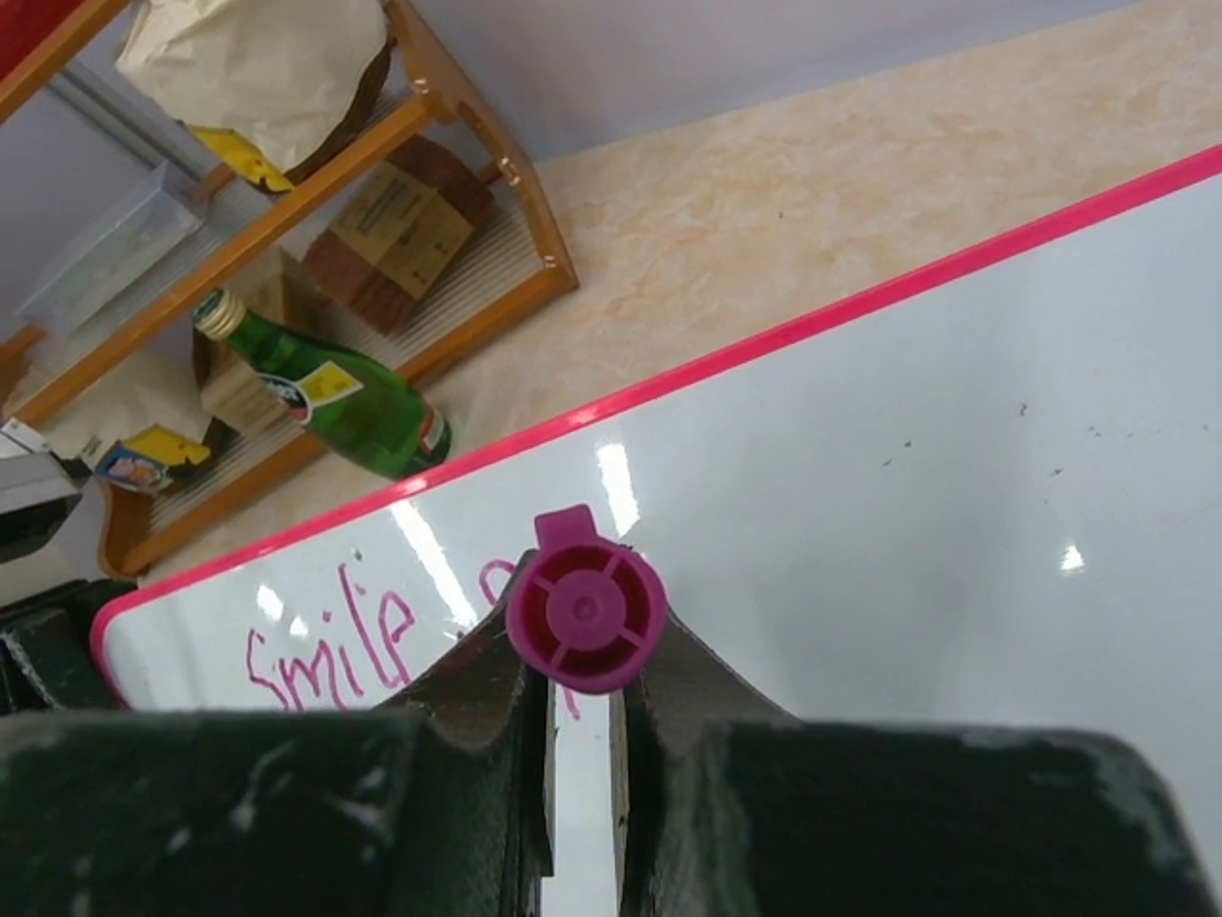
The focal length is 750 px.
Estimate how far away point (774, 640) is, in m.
0.204
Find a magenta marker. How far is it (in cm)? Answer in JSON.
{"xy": [587, 612], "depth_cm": 8.0}
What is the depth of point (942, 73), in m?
0.483
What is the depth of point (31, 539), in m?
0.296
